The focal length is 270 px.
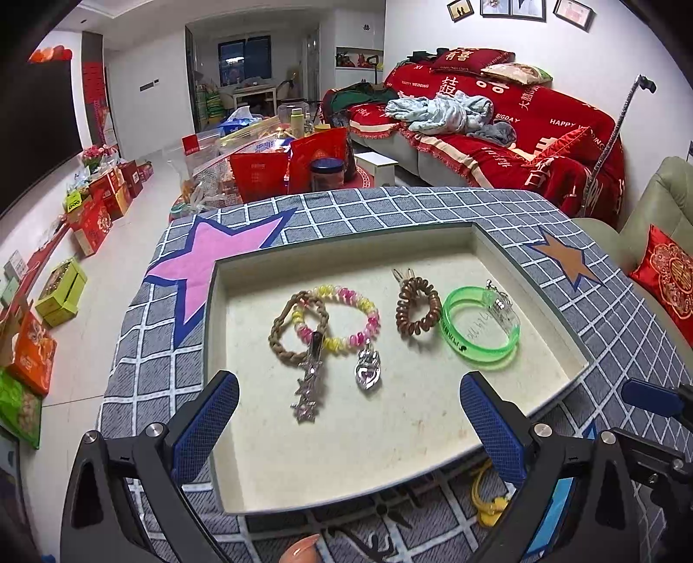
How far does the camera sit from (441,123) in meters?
1.154

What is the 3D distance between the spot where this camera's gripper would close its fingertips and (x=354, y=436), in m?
0.062

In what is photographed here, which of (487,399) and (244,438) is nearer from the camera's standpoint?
(487,399)

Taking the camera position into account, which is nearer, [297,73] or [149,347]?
[149,347]

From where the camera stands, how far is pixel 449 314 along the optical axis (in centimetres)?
22.9

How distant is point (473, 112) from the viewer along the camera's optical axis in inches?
48.48

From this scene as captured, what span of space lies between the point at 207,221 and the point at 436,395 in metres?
0.367

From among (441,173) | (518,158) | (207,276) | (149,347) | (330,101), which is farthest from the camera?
(330,101)

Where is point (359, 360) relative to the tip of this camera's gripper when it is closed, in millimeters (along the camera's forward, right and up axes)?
(61, 8, -12)

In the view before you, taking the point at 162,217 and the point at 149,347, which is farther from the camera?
the point at 162,217

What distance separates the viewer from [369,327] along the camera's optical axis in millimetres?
210

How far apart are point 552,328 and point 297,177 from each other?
25.14 inches

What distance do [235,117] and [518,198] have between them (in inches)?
39.52

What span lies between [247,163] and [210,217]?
0.327 metres

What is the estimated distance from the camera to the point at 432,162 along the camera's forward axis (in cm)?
130.8

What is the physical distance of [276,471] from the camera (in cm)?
13.8

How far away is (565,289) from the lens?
263 mm

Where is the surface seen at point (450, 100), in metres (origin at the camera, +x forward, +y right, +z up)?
(1.197, 0.604, 1.171)

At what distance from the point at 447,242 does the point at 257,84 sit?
19.635 feet

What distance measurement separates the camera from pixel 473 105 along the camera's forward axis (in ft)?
4.215

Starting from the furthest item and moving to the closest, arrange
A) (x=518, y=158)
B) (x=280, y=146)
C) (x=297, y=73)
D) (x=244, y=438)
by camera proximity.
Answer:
(x=297, y=73) > (x=518, y=158) > (x=280, y=146) > (x=244, y=438)

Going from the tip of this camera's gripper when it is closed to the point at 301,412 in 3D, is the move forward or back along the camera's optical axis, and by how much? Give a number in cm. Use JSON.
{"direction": "forward", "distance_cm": 3.5}

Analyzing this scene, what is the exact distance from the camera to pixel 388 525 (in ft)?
0.377

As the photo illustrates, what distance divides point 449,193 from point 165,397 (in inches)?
19.03

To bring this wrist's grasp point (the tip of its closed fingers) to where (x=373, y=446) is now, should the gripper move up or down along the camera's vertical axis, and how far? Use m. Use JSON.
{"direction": "down", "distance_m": 0.062}

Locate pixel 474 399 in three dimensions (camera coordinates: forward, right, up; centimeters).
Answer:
(9.3, 5.0, -4.1)

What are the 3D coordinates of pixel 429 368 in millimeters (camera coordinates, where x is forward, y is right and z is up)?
(192, 61, -55)
